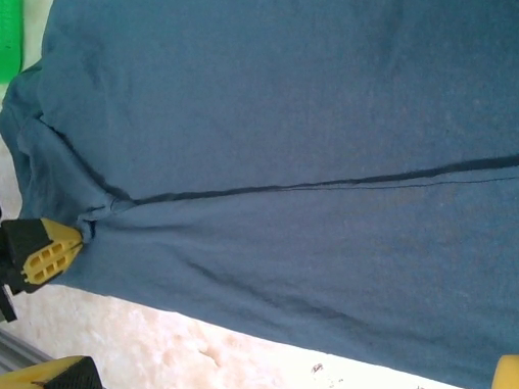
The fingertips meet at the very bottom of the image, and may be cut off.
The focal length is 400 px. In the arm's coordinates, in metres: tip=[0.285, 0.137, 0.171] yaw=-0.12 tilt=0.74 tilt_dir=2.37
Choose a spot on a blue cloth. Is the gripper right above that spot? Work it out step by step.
Blue cloth: pixel (354, 166)
Where the gripper would land: (462, 280)
Offset right in the picture ≈ -0.067 m
Offset up in the picture ≈ 0.068 m
Picture right, in the arm's axes = (cos(yaw), sin(yaw)) = (cos(-0.12), sin(-0.12)) = (0.993, -0.120)
Picture up, in the arm's axes = (-sin(yaw), cos(yaw)) = (0.120, 0.993)
Move = offset right × picture right + offset up × picture up = -0.067 × (0.993, -0.120) + 0.068 × (0.120, 0.993) = (-0.058, 0.076) m
Goal = tip + move = (0.285, 0.137) + (-0.058, 0.076) = (0.227, 0.213) m
Distance to move = √((-0.058)² + 0.076²) = 0.096 m
Lined up (within 0.02 m)? 0.096 ≥ 0.02, so no
